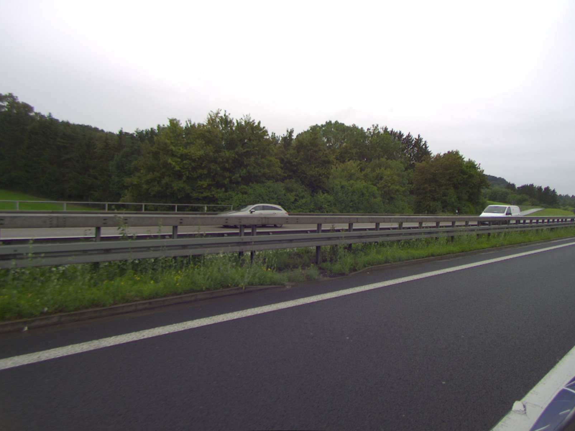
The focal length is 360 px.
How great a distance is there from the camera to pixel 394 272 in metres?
8.84

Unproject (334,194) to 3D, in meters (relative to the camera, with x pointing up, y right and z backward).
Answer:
(2.02, 4.64, -35.42)

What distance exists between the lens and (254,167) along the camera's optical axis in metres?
30.1

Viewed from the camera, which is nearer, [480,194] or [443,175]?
[443,175]

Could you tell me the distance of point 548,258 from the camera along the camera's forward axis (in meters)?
12.0

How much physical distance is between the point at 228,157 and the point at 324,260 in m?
20.9

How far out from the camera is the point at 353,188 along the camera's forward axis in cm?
3713

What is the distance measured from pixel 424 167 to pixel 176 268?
51704 millimetres

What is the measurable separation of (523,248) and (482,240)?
6.40 feet

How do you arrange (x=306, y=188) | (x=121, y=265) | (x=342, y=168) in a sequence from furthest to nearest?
(x=342, y=168)
(x=306, y=188)
(x=121, y=265)

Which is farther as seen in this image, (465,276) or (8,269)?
(465,276)

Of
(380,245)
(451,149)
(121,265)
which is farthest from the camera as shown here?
(451,149)

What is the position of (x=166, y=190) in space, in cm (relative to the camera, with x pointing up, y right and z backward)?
(186, -935, -2745)

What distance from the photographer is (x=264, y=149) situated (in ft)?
107

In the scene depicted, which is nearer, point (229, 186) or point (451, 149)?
point (229, 186)

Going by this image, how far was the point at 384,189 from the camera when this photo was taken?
137 feet

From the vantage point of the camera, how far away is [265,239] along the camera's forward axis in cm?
789

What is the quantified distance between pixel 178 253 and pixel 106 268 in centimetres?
155

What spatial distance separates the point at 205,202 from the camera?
2911cm

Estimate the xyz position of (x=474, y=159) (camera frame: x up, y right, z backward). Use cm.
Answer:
(813, 2832, -5376)

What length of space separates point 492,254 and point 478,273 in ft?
14.8

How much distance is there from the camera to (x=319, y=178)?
1362 inches

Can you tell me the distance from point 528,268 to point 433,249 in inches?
110
